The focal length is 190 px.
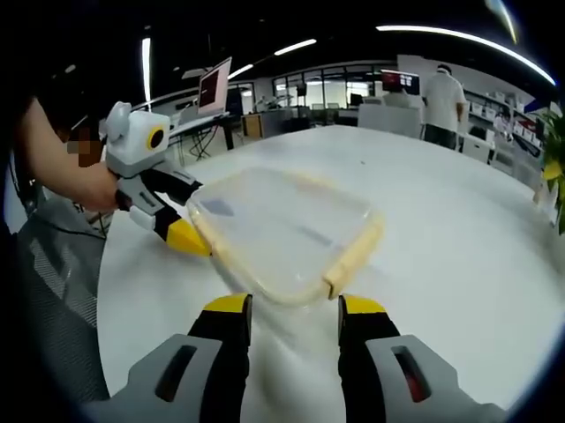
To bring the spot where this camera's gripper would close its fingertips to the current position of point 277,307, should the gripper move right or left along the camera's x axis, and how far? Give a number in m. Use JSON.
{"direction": "left", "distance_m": 0.022}

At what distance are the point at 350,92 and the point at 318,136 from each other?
5089 mm

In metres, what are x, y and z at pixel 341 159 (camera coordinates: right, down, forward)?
(0.132, -0.141, 0.455)

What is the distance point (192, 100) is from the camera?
4458mm

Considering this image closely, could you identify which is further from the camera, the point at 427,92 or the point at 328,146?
the point at 427,92

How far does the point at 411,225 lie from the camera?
0.22 m

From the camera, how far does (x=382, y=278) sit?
0.527ft

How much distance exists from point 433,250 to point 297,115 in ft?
17.88

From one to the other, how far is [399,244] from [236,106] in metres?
5.91

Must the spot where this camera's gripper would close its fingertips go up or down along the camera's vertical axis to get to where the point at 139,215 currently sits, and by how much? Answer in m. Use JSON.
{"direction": "up", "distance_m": 0.054}

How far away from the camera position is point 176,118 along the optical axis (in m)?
4.08

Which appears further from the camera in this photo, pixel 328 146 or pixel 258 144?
pixel 258 144

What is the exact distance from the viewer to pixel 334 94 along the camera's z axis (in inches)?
180.31

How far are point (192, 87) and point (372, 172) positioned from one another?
636.9 cm

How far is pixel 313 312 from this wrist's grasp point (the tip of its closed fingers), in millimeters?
33

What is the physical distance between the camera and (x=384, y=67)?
3.49 meters

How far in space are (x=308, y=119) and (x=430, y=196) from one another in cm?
513.5

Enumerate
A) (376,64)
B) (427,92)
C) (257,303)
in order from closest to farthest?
1. (257,303)
2. (427,92)
3. (376,64)

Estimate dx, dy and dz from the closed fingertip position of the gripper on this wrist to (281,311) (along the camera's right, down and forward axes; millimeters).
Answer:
(-19, 28, 18)

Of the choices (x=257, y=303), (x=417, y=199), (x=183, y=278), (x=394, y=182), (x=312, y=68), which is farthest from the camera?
(x=312, y=68)

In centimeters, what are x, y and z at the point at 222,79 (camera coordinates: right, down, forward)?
(-27.2, -54.8, 57.8)

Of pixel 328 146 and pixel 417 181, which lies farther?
pixel 328 146

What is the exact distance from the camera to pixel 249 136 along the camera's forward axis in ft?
16.37

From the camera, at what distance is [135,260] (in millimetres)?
205

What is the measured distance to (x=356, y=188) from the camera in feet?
1.04

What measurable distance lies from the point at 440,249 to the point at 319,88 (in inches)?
238.14

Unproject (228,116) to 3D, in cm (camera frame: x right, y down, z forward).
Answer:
(-24.2, -38.5, 63.5)
